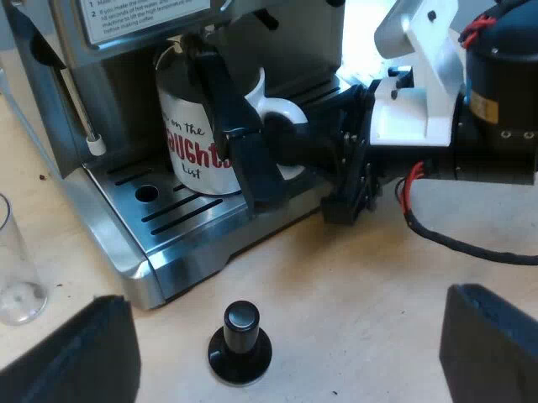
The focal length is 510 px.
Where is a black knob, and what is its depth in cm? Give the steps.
Location: (239, 352)
Edges: (217, 331), (271, 358)
Apparent size = √((271 − 217)² + (358 − 331)²) = 60 px
Actual size ≈ 4.7 cm
Depth = focal length × actual size / apparent size = 510 × 4.7 / 60 = 40.0 cm
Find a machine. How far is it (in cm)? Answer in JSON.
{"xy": [77, 58], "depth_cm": 25.3}
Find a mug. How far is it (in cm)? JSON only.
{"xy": [208, 175], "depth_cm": 40.6}
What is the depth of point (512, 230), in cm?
50.5
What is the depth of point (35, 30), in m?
0.333
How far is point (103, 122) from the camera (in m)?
0.410
